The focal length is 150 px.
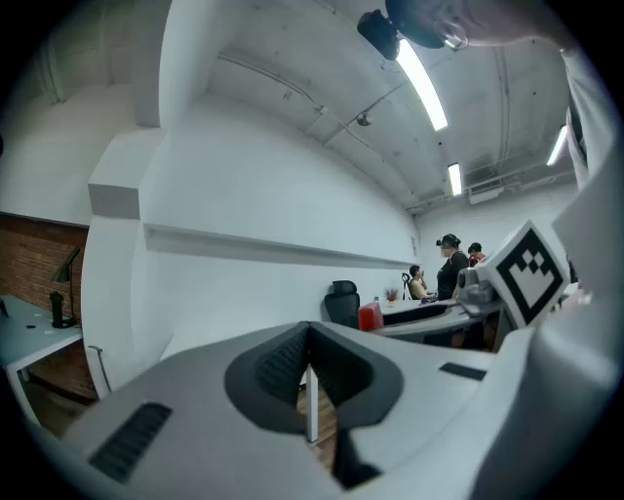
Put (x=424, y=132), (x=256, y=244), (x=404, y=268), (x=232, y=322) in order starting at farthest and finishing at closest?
(x=404, y=268), (x=424, y=132), (x=256, y=244), (x=232, y=322)

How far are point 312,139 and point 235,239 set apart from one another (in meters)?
1.708

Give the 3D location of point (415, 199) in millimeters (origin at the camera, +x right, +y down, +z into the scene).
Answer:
(2609, -1272, 3150)

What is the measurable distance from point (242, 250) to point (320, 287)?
0.859m

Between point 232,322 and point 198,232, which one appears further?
point 232,322

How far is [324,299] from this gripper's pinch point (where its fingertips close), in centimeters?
149.1

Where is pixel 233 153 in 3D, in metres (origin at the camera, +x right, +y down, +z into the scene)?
(-0.671, -0.824, 1.036)

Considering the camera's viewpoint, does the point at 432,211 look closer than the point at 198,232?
No

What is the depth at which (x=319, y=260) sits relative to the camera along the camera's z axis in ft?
5.203

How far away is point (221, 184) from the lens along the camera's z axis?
0.951 metres

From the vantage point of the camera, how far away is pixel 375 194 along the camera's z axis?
8.440ft

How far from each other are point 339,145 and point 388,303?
7.841 ft

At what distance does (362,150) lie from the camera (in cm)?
200.8

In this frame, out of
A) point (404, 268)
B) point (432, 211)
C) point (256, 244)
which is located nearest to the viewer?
point (256, 244)

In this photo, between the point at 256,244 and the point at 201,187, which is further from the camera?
the point at 256,244

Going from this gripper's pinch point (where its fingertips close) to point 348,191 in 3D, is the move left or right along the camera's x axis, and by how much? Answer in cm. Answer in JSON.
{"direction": "right", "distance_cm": 50.8}

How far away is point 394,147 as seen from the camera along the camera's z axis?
2.063 m

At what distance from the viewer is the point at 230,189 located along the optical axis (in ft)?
3.236

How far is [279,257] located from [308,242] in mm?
299

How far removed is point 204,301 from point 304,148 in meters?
1.889

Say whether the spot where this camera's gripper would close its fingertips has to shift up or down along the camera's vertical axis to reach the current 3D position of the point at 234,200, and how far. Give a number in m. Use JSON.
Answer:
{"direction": "up", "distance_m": 0.423}

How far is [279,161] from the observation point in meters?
1.323

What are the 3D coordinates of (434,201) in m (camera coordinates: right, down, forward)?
(3.411, -1.356, 3.303)

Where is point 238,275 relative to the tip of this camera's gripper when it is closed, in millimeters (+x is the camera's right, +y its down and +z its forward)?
(-579, 146, 950)

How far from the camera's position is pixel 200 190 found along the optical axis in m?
0.847

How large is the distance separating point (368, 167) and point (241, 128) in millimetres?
2144

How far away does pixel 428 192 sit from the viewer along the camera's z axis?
3.220m
